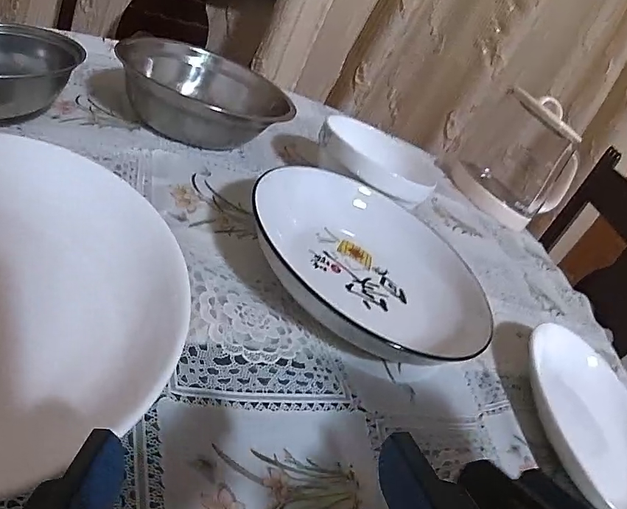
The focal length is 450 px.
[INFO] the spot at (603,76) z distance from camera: 37 inches
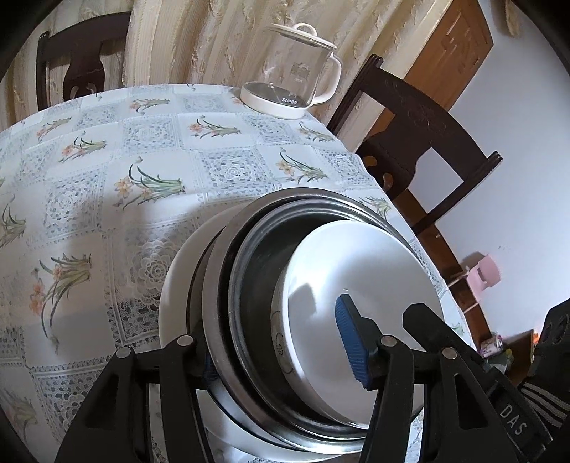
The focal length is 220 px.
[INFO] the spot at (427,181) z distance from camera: 67 inches
